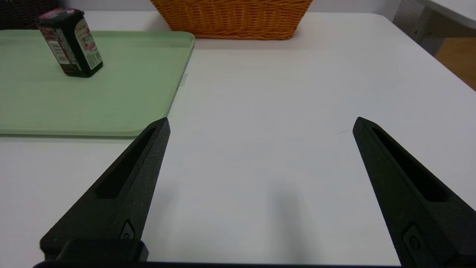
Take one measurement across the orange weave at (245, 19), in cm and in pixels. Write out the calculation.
Real size ≈ 23.7 cm
Edge pixels: (164, 19), (300, 19)
Apparent size = 300 − 164 = 136 px
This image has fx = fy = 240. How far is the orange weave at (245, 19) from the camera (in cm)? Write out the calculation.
Distance = focal length × real size ÷ apparent size = 240 × 23.7 ÷ 136 = 41.8 cm
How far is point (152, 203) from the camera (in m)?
0.203
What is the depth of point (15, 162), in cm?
23.4
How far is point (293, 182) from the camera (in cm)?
22.0
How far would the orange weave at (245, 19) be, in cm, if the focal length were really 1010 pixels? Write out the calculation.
Distance = focal length × real size ÷ apparent size = 1010 × 23.7 ÷ 136 = 176.0 cm
